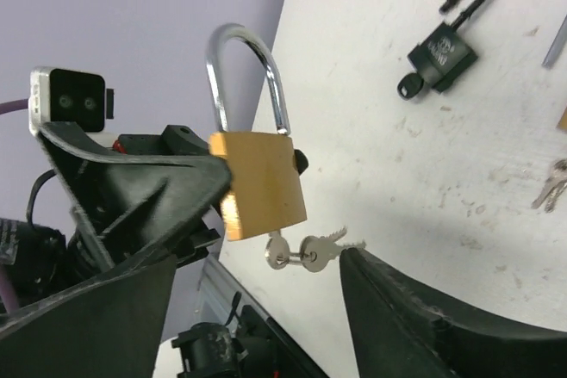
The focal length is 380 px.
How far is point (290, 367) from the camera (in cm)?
52.7
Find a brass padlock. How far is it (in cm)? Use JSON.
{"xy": [264, 207], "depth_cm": 18.5}
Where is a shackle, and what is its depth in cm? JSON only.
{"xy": [231, 30], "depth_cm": 18.2}
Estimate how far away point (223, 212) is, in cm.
17.6
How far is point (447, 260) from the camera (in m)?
0.365
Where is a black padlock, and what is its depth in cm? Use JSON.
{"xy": [441, 58], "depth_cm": 36.8}
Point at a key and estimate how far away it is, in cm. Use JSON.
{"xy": [565, 168], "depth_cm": 29.0}
